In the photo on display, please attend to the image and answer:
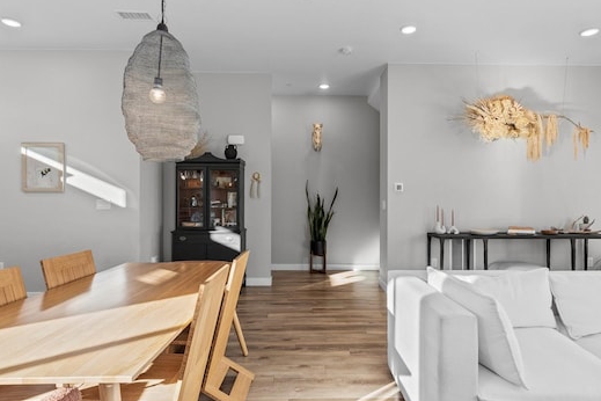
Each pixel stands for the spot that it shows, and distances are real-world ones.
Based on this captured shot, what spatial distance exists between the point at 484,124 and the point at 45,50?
4923 millimetres

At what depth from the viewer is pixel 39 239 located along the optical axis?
14.2 ft

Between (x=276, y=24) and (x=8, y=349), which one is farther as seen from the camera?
(x=276, y=24)

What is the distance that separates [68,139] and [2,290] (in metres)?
2.97

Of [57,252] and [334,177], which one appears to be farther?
[334,177]

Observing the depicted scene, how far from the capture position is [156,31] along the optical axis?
6.39 feet

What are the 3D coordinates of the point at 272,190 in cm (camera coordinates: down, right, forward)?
(-16, -44, 620)

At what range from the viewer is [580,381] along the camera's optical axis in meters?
1.55

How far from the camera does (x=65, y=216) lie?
171 inches

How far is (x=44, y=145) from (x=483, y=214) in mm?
5158

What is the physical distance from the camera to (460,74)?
15.1ft

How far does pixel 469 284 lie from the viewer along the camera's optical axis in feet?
7.18

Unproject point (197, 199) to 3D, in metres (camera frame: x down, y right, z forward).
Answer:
(-0.01, -1.30, 4.89)

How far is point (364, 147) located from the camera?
621 centimetres

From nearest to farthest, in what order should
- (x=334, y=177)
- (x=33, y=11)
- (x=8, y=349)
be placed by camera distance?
(x=8, y=349) → (x=33, y=11) → (x=334, y=177)

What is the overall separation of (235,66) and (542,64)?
3.77 metres

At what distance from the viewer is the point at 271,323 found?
139 inches

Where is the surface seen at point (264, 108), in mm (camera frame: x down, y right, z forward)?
(-1213, -468, 5025)

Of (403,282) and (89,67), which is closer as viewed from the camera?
(403,282)

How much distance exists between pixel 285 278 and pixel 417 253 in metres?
1.91

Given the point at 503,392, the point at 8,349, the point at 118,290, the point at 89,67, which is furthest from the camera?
the point at 89,67

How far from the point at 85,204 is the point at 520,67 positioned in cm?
538

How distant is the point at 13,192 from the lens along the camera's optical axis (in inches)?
170
